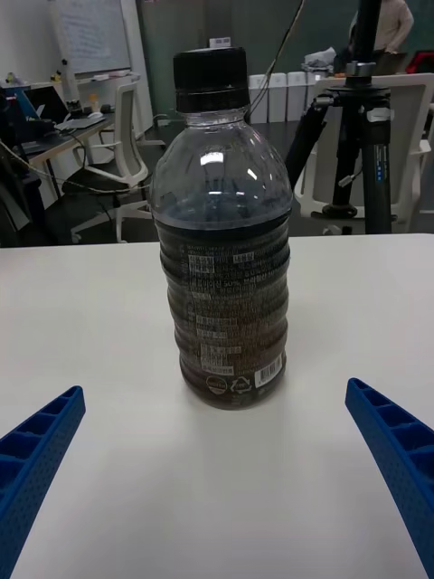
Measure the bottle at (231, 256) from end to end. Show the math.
True size: about 17.6 cm
Edges: (194, 51), (258, 400)
Apparent size = sqrt((258 - 194)^2 + (400 - 51)^2) = 355 px
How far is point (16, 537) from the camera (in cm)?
8.9
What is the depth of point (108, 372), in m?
0.247
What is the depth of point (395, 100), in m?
1.301
